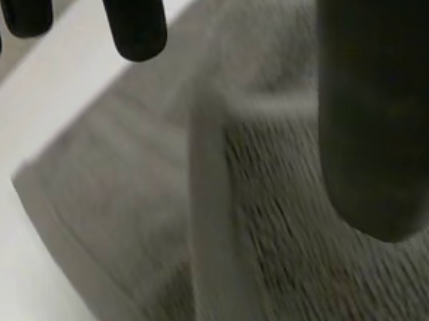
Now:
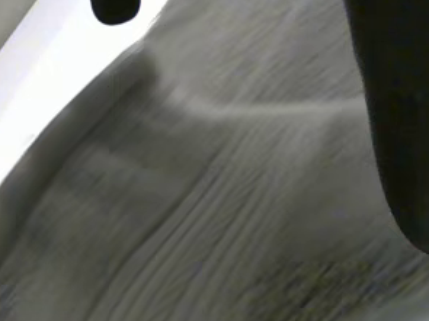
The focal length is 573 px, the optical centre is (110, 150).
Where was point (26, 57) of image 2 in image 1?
out of view
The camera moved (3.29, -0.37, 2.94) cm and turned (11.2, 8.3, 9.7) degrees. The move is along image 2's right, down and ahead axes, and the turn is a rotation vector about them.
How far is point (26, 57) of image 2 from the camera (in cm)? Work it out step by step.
In image 1: out of view, so can't triangulate
Depth ≈ 60.8 cm
